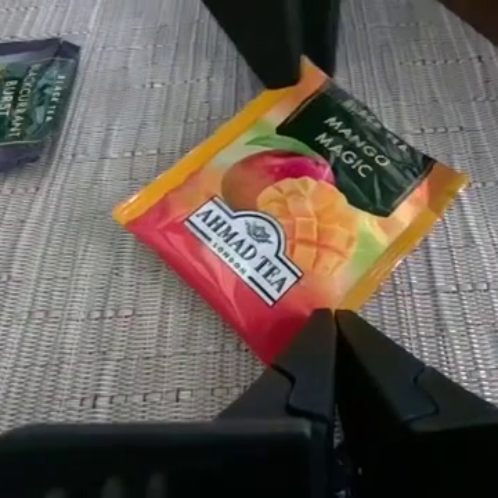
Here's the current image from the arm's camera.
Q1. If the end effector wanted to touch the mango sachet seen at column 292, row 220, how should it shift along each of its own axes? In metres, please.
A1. 0.012 m to the left, then 0.022 m up, then 0.017 m forward

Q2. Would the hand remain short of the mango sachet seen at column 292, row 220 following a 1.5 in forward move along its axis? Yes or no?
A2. no

